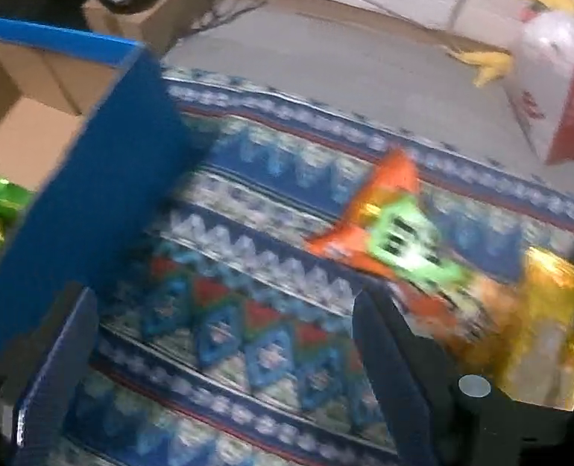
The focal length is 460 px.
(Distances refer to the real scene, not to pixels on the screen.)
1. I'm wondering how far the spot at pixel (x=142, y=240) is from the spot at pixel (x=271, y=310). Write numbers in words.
Ten centimetres
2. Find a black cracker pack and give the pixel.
Black cracker pack not found
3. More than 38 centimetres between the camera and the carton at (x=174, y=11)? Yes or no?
Yes
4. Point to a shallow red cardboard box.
No shallow red cardboard box visible
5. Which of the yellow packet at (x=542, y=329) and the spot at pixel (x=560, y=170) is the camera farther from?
The spot at pixel (x=560, y=170)
